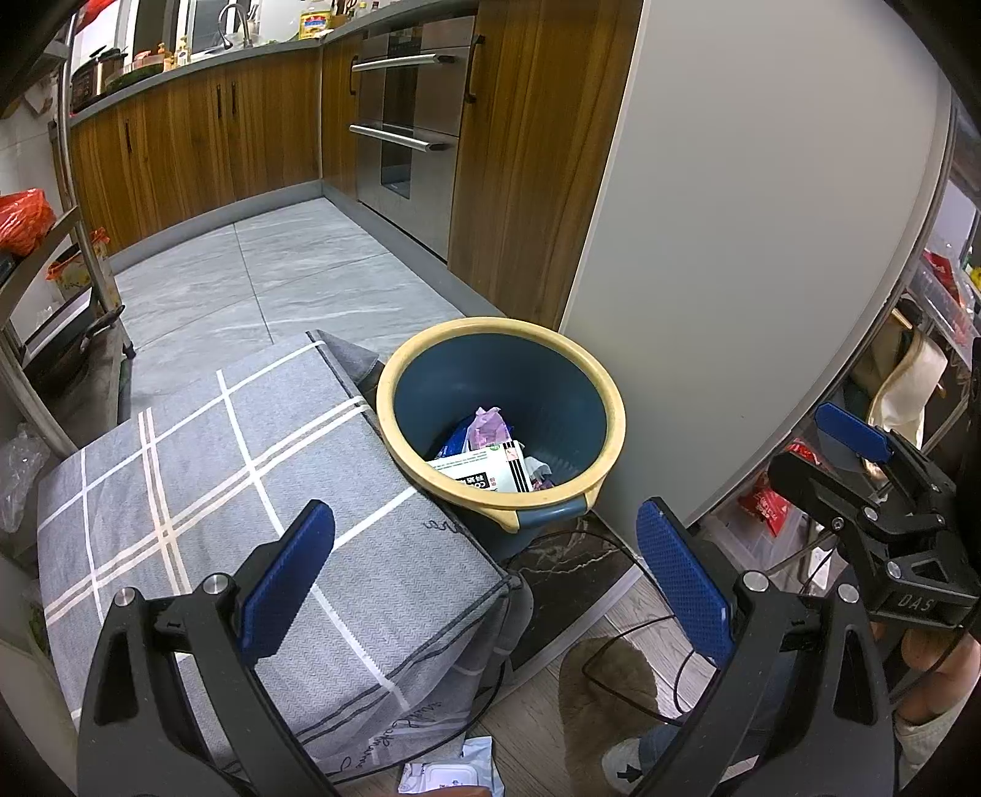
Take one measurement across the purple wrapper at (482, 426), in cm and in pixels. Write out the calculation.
Actual span ≈ 4.9 cm
Opposite edges: (467, 431), (504, 421)
Span in pixels = √((504 - 467)² + (431 - 421)²) = 38 px
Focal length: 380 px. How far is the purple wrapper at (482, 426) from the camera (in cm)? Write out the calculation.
Distance from the camera = focal length · actual span / span in pixels = 380 · 4.9 / 38 = 49.0 cm
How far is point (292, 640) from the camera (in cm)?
22.2
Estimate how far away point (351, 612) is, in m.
0.249
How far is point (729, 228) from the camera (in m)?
0.263
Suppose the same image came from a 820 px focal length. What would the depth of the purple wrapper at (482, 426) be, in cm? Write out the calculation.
Distance from the camera = focal length · actual span / span in pixels = 820 · 4.9 / 38 = 105.7 cm
